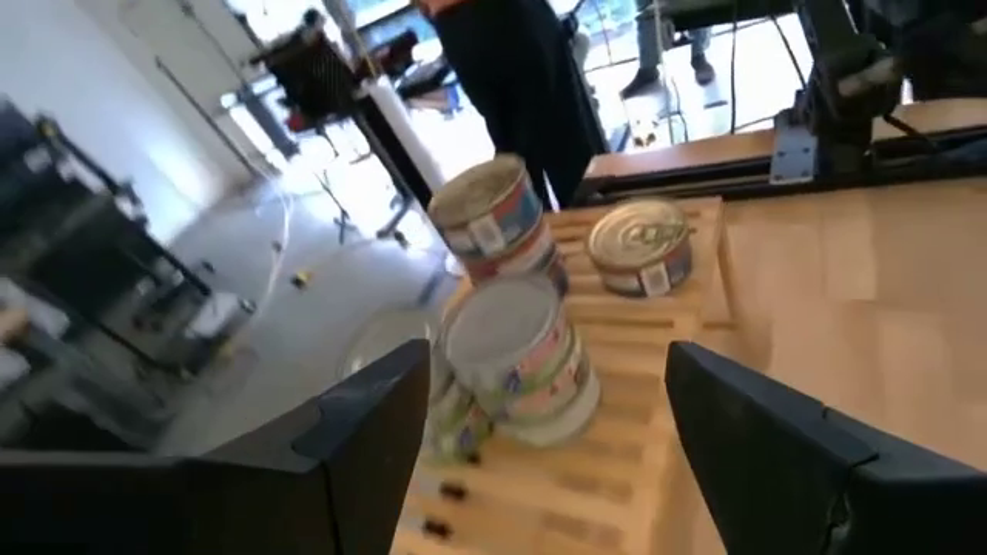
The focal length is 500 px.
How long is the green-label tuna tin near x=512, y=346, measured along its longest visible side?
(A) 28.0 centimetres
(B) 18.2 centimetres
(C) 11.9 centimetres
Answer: (C)
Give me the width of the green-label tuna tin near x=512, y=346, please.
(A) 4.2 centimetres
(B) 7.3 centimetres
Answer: (B)
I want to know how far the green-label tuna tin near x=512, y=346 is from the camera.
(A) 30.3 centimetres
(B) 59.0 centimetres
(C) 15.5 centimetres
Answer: (A)
